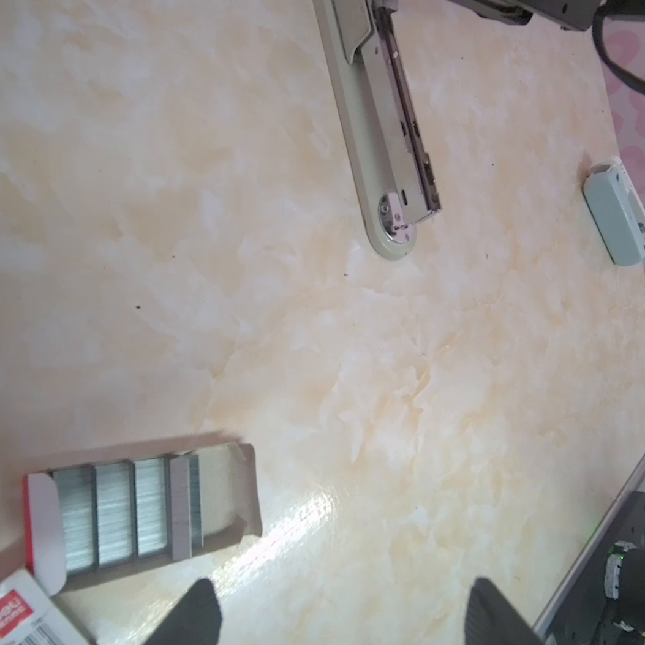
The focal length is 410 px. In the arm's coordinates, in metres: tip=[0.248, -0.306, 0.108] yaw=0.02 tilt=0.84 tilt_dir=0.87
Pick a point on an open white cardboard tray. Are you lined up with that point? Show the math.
Open white cardboard tray: pixel (222, 489)
Going straight down, the gripper lands at: (198, 523)
Offset right in the image ≈ 0.011 m
Offset up in the image ≈ 0.011 m
Image right, in the arm's axes = (cos(yaw), sin(yaw)) = (cos(0.02), sin(0.02)) = (1.000, 0.020)
Image up, in the arm's axes = (-sin(yaw), cos(yaw)) = (-0.020, 1.000)
Move = offset right × image right + offset up × image up = 0.011 × (1.000, 0.020) + 0.011 × (-0.020, 1.000) = (0.011, 0.011) m
Goal = tip + move = (0.248, -0.306) + (0.011, 0.011) = (0.259, -0.295) m
Length of the move = √(0.011² + 0.011²) = 0.016 m
Lined up (within 0.02 m)? 0.016 < 0.02, so yes
